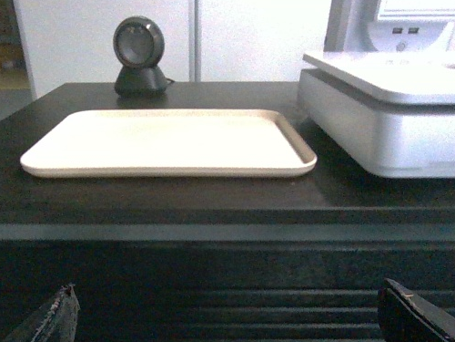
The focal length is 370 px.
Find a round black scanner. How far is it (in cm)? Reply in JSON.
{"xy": [140, 53], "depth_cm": 66.0}
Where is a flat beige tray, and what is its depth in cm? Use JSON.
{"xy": [166, 142], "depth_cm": 46.0}
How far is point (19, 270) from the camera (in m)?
0.339
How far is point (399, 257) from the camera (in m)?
0.321
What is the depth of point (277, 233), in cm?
32.2
